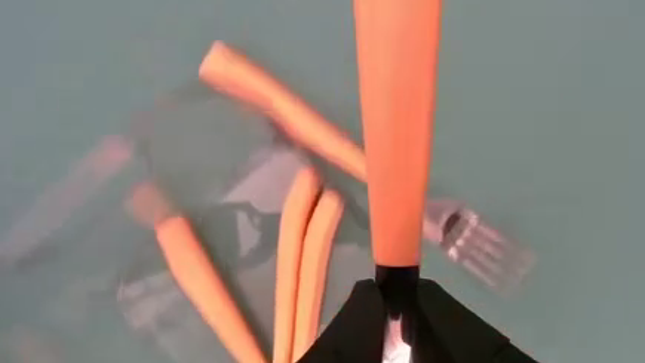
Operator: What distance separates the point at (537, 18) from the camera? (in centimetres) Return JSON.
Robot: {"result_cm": 25.1}
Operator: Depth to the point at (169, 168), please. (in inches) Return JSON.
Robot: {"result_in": 10.9}
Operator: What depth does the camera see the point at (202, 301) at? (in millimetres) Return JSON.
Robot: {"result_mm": 256}
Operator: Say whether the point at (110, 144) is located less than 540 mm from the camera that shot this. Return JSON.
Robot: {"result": true}
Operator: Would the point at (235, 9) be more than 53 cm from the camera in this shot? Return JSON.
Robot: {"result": false}
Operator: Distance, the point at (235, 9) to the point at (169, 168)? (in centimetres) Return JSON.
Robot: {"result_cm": 9.4}
